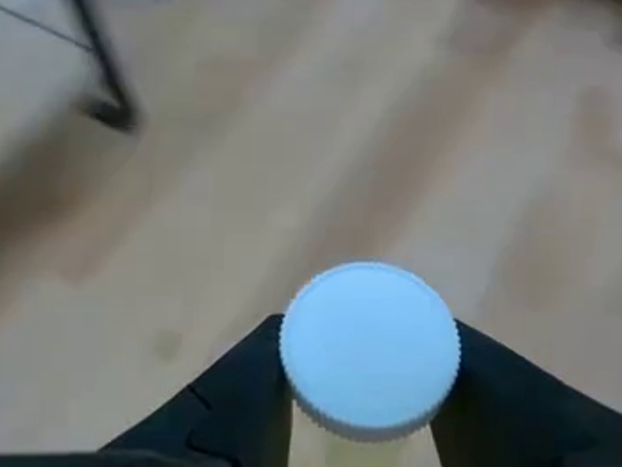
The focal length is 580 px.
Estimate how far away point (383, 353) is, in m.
0.084
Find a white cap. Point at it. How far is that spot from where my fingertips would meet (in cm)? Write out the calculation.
Where the fingertips would meet: at (355, 341), depth ≈ 11.0 cm
White cap: at (370, 339), depth ≈ 8.5 cm
Forward = object depth − fingertip depth = 8.5 − 11.0 = -2.5 cm
Right of the fingertips ≈ 0.0 cm
Down from the fingertips ≈ -0.5 cm
Distance = √(forward² + right² + down²) = √((-2.5)² + 0.0² + (-0.5)²) = 2.5 cm
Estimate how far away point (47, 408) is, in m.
0.234
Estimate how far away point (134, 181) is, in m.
0.294
